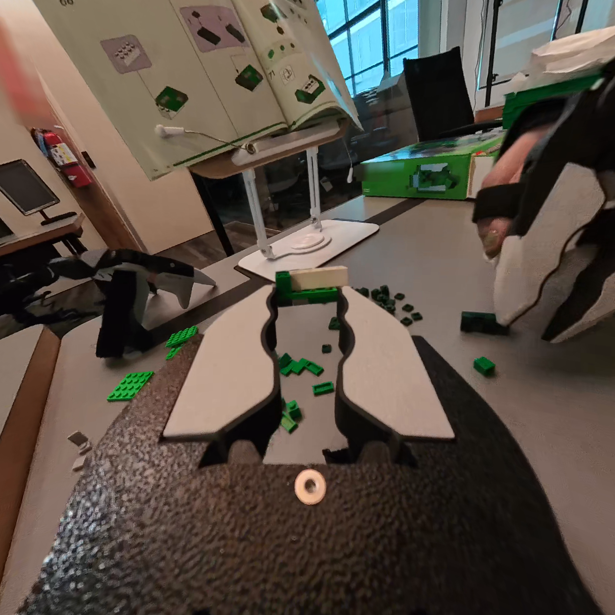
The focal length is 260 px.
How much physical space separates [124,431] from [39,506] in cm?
21.1

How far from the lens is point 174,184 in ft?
10.587

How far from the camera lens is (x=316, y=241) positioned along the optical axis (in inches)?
17.35

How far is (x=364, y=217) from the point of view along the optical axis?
523 mm

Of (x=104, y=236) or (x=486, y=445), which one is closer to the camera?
(x=486, y=445)

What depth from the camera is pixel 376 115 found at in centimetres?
360.1

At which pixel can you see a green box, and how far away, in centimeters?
(419, 176), 51.5 centimeters

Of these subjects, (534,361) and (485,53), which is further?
(485,53)

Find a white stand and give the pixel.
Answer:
(309, 239)

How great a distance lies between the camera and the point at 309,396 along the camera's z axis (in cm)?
20.1

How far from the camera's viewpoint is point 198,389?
0.239 ft

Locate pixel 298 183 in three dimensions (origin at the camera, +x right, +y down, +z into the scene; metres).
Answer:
(-0.121, -1.595, 3.307)

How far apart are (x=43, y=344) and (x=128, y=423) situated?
40.5 cm

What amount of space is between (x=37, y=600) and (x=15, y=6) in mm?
4013

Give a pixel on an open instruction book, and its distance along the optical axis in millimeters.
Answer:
(199, 66), 265 millimeters

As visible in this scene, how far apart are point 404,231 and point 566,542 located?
38.8 centimetres

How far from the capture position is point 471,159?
428 mm

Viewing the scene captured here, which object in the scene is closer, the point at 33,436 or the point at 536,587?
the point at 536,587

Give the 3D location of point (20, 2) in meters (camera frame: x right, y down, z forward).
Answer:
(-2.362, -2.506, 2.122)

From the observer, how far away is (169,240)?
339.1cm

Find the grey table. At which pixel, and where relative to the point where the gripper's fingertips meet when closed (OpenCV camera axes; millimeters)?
(432, 253), offset (166, -63, 198)
